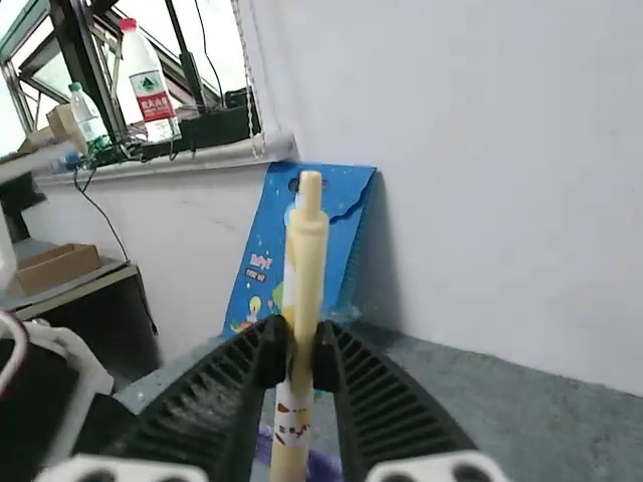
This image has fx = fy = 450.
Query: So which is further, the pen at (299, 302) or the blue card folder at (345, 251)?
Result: blue card folder
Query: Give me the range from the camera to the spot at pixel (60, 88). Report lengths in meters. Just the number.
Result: 1.818
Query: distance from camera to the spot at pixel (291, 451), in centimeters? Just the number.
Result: 14.1
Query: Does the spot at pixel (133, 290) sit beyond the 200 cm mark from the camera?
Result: no
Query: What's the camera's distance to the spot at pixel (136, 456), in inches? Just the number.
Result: 3.0
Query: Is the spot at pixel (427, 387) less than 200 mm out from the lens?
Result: no
